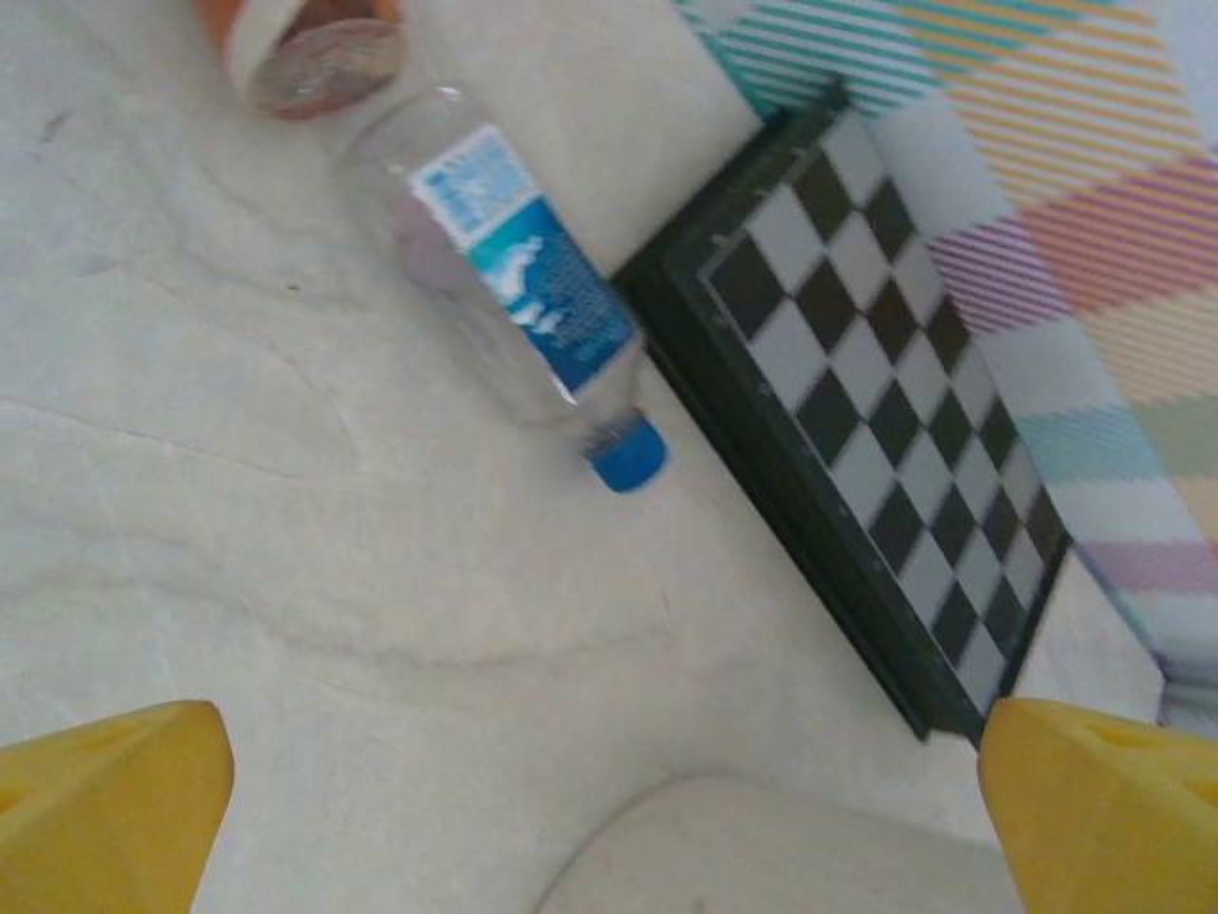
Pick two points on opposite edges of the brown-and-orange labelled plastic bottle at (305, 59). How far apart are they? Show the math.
Real span: about 5.6 cm
Opposite edges: (223, 59), (402, 59)
Span in the image = 402 - 223 = 179 px
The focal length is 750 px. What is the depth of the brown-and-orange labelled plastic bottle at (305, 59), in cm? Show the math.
Depth = focal length * real span / span in the image = 750 * 5.6 / 179 = 23.5 cm
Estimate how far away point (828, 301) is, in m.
0.374
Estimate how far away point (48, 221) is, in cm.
22.2
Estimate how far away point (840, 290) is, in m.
0.380
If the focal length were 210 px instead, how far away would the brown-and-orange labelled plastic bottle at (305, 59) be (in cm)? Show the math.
Depth = focal length * real span / span in the image = 210 * 5.6 / 179 = 6.6 cm
